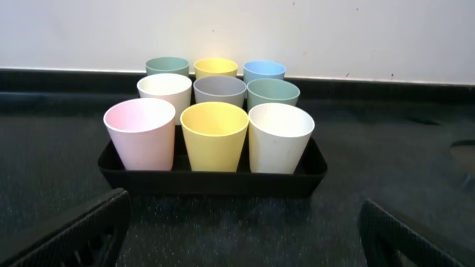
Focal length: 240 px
The real-world width of the white cup seen at column 283, row 124 is close to six centimetres.
Between the green cup seen at column 268, row 90 and the pink cup seen at column 139, row 119, the one closer to the camera is the pink cup.
From where the picture was taken, the yellow cup seen at column 215, row 121 is about twenty-nine centimetres away.
From the lens, the black tray seen at column 180, row 181 is about twenty-seven centimetres away.
The real-world width of the yellow cup seen at column 215, row 121 is close to six centimetres.
The white cup seen at column 283, row 124 appears at a camera distance of thirty centimetres.
The real-world width of the pink cup seen at column 139, row 119 is close to seven centimetres.
